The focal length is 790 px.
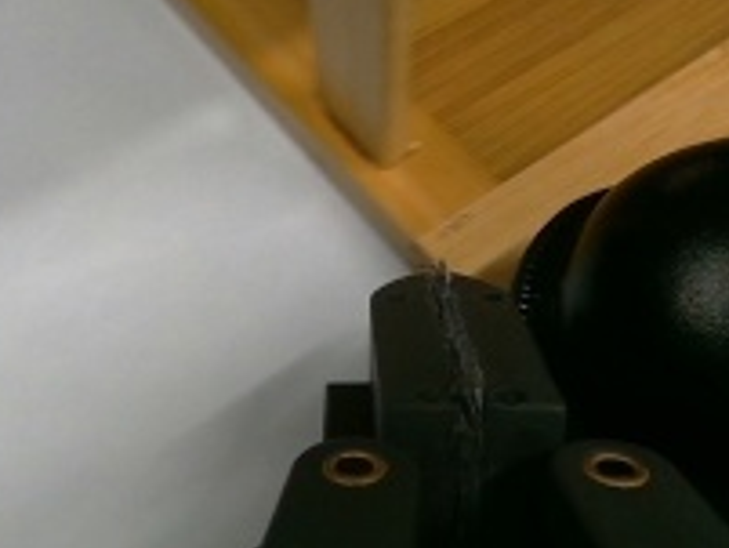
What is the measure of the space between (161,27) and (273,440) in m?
0.10

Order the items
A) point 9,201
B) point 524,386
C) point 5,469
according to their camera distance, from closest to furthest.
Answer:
point 524,386 → point 5,469 → point 9,201

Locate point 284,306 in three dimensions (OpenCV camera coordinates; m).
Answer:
(-0.014, 0.006, 0.142)

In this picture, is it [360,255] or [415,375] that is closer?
[415,375]

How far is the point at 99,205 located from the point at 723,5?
13.9 cm

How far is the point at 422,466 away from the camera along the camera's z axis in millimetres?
78

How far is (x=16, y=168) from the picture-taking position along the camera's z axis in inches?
6.27

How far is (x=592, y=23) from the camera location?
171mm

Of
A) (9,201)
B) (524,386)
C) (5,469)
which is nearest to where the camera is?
(524,386)

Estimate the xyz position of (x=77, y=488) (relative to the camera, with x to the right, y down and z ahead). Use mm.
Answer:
(-47, 35, 127)

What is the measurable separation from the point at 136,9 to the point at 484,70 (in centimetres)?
8.1

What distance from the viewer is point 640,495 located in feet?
0.22

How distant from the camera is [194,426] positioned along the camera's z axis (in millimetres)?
132

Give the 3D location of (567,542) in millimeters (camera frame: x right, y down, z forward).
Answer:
(17, 23, 67)

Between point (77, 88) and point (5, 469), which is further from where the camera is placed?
point (77, 88)

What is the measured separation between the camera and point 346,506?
0.07 metres

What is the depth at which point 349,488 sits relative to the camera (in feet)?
0.23

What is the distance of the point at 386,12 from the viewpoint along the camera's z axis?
0.12 meters

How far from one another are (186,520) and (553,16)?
127 mm

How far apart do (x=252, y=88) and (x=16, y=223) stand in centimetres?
5.4

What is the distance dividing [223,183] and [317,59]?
0.03 meters

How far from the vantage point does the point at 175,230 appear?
151 millimetres

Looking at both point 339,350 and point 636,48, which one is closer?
point 339,350
